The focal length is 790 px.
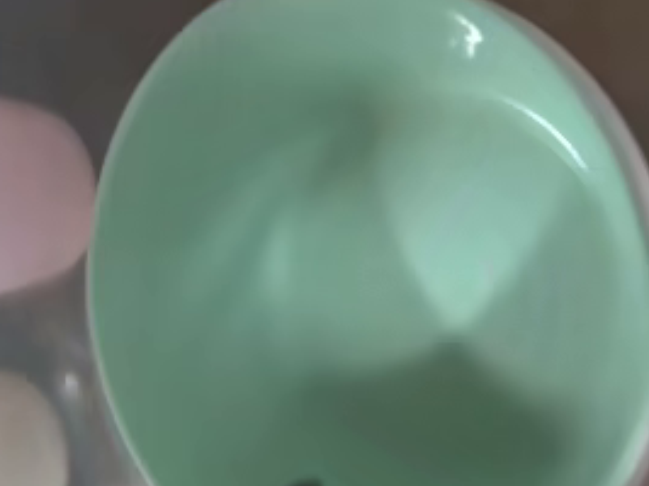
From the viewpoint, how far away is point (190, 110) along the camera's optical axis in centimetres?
17.2

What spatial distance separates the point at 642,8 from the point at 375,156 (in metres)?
0.070

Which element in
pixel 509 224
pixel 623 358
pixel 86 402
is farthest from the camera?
pixel 86 402

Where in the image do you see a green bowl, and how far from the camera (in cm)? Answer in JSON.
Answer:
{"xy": [375, 287], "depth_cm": 18.6}

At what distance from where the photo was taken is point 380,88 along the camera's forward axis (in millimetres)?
174

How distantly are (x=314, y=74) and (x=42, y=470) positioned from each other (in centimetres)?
18.2

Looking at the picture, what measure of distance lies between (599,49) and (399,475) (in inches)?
4.22

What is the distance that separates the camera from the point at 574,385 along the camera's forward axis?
0.515 feet

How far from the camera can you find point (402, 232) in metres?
0.182

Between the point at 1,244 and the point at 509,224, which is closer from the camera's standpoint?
the point at 509,224

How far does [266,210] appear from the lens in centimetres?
18.8

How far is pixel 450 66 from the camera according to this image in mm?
162

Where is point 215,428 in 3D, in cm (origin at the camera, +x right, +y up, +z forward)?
(-2.3, -4.1, 18.1)

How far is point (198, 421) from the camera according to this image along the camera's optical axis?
18.0cm

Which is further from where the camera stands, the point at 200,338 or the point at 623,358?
the point at 200,338

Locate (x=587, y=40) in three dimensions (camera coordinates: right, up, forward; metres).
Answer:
(0.061, 0.048, 0.177)

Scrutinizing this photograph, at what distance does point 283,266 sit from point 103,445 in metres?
0.125

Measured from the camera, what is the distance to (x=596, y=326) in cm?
15.3
